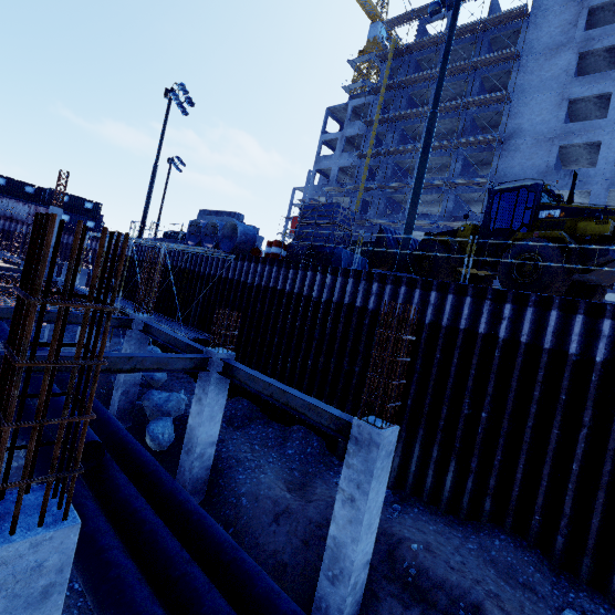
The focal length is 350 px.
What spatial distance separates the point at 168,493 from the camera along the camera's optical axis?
7889 millimetres

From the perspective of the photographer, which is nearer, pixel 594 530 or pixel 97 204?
pixel 594 530

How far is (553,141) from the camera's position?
1142 inches

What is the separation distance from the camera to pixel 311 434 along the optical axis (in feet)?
40.6

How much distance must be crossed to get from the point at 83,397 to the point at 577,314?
9.39 meters

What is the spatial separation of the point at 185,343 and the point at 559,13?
4208 cm

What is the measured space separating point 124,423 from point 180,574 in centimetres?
848

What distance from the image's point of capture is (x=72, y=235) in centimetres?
4477

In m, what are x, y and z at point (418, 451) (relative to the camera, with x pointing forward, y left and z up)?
(9.96, -3.14, -4.05)

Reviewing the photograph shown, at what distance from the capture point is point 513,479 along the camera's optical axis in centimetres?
837

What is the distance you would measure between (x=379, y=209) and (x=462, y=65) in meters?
15.9

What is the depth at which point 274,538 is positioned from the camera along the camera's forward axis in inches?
335

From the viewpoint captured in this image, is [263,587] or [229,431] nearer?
[263,587]

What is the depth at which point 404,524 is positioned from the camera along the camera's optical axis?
8.62 metres

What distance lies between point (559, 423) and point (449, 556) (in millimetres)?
3816

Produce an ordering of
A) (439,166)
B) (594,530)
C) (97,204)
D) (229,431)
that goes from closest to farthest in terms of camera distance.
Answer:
(594,530) < (229,431) < (439,166) < (97,204)

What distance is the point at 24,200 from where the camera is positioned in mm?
42777

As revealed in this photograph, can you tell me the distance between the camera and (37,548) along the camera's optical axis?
2520 millimetres

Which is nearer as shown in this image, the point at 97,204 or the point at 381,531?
the point at 381,531

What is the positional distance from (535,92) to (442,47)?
12.5 m

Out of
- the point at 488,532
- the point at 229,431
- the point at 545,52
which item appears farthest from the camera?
the point at 545,52

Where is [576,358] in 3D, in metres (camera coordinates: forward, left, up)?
(7.82, -6.13, -1.16)

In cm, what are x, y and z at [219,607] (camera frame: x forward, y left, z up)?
(541, 128, -442)
